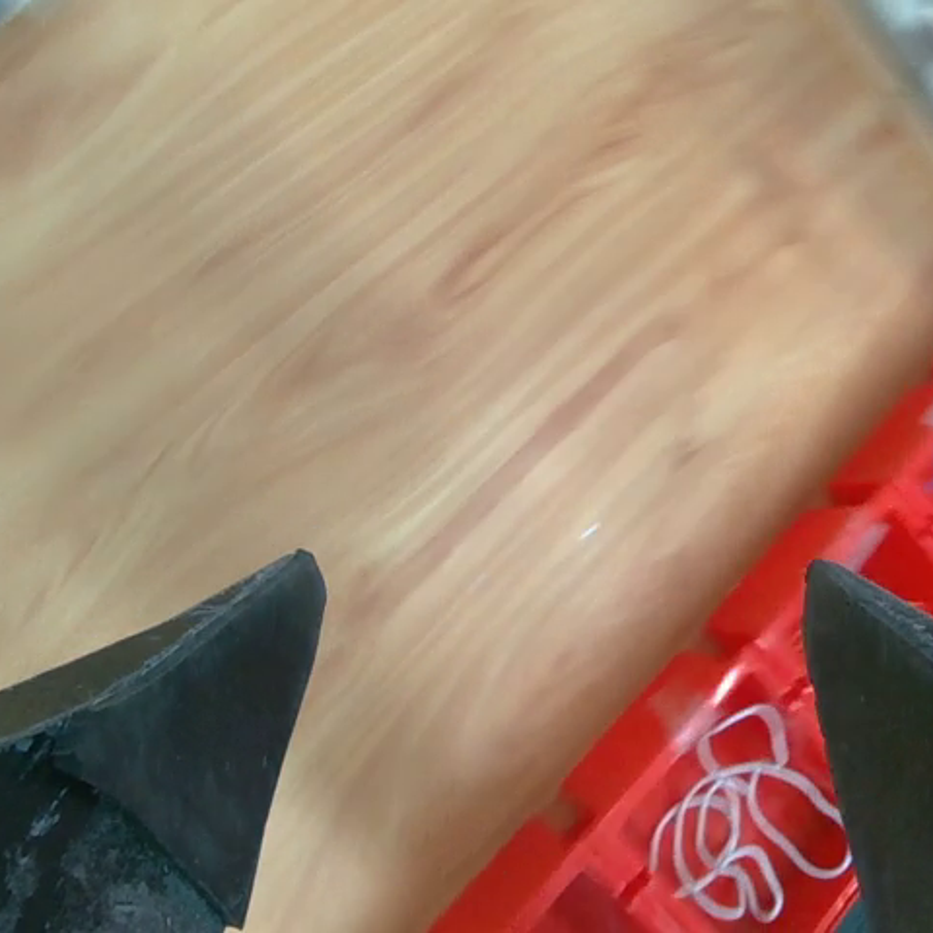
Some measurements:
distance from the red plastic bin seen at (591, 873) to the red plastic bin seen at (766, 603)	16.0 cm
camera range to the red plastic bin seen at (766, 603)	44.2 cm
